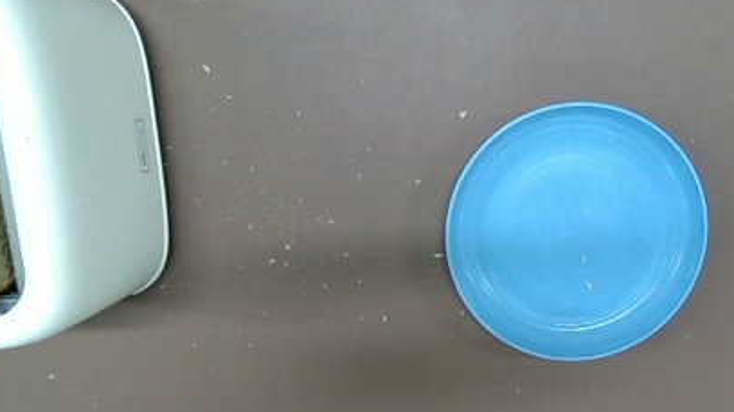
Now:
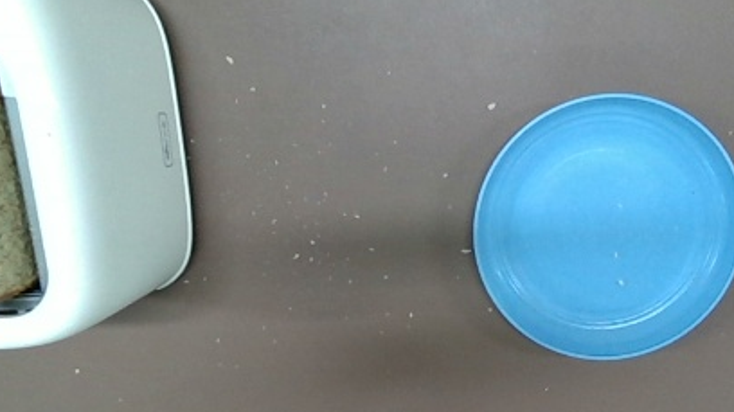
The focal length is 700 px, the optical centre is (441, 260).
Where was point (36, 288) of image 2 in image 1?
[13, 290]
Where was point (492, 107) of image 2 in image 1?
[463, 115]
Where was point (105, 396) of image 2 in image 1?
[80, 402]
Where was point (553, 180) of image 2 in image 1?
[522, 186]
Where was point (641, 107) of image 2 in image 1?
[606, 115]
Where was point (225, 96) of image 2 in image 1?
[202, 104]
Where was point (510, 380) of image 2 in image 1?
[482, 382]
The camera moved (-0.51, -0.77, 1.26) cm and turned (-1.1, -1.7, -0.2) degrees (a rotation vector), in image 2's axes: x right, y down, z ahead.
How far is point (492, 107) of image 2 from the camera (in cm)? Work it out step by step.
In image 1: (463, 115)
Lens distortion: small
With the camera's turn undone = (463, 115) rotated by (1.1, 1.7, 0.2) degrees = (484, 101)
Disparity in x = 484 - 492 = -8 px, too small to triangulate
Estimated depth ≈ 51.4 cm
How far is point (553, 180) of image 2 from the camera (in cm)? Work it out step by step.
In image 1: (522, 186)
Lens distortion: small
With the camera's turn undone = (522, 186) rotated by (1.1, 1.7, 0.2) degrees = (544, 172)
Disparity in x = 544 - 553 = -9 px, too small to triangulate
Estimated depth ≈ 51.9 cm
